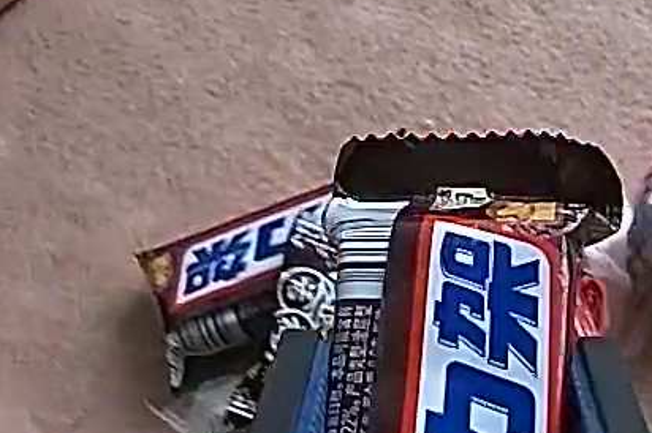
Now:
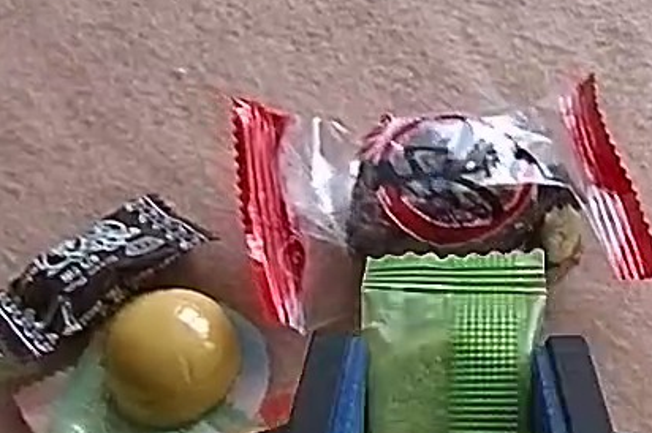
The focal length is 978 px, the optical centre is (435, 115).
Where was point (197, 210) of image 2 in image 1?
hidden
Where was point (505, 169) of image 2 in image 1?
out of view
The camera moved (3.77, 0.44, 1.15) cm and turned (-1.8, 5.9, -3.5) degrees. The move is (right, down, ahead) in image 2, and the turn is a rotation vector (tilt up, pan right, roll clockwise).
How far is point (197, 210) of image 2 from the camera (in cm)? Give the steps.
In image 1: hidden, so can't triangulate
Estimated depth ≈ 22.2 cm
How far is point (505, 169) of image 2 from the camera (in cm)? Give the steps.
In image 1: out of view, so can't triangulate
Estimated depth ≈ 19.6 cm
